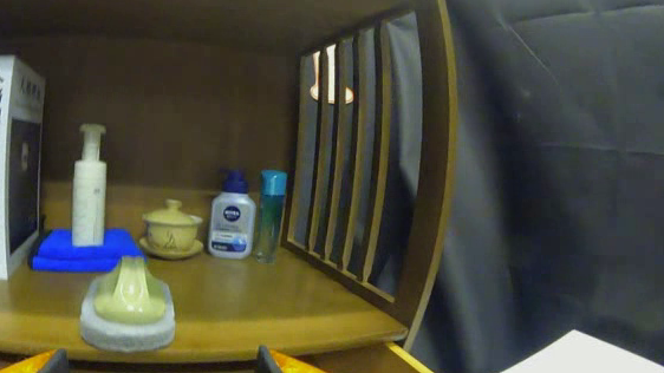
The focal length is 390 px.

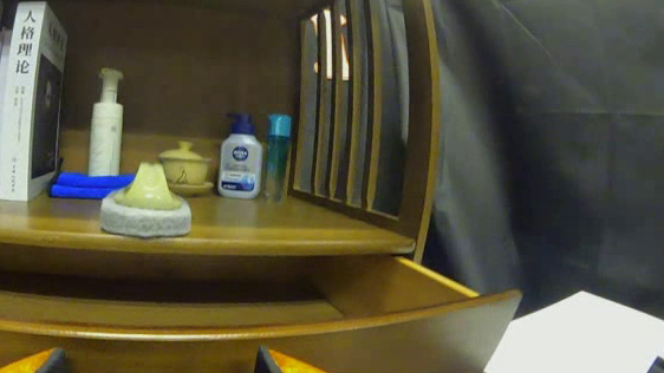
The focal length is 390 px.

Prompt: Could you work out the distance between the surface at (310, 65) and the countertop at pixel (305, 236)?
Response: From the surface at (310, 65) to the countertop at pixel (305, 236) it is 41.9 cm.

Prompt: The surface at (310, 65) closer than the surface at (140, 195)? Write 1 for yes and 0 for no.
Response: 0

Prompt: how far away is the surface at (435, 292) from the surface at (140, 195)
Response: Measured in 3D, the distance from the surface at (140, 195) to the surface at (435, 292) is 26.5 cm.

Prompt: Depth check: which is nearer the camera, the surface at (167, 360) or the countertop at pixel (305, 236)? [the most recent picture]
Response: Comparing the surface at (167, 360) with the countertop at pixel (305, 236), the nearer to the camera is the surface at (167, 360).

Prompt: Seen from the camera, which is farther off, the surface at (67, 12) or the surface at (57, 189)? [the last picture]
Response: Checking the surface at (67, 12) against the surface at (57, 189), the farther from the camera turns out to be the surface at (67, 12).

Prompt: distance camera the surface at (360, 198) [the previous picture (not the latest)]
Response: In camera coordinates, the surface at (360, 198) has a depth of 48.5 cm.

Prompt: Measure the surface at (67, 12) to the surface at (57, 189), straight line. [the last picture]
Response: The vector from the surface at (67, 12) to the surface at (57, 189) has a length of 38.5 cm.

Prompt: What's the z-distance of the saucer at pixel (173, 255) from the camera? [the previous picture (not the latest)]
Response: The distance from the camera to the saucer at pixel (173, 255) is 45.7 cm.

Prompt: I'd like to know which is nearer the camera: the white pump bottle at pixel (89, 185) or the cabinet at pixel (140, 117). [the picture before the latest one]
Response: Looking at the white pump bottle at pixel (89, 185) and the cabinet at pixel (140, 117), what sits nearer the lens is the white pump bottle.

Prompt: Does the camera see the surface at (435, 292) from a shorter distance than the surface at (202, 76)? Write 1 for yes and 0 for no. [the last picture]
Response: 1

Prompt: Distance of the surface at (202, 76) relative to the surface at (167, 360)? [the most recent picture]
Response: The distance separating the surface at (167, 360) and the surface at (202, 76) is roughly 58.0 cm.

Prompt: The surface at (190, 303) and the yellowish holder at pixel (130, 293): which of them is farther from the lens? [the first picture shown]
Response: Of the two, the surface at (190, 303) and the yellowish holder at pixel (130, 293), the farther is the surface at (190, 303).

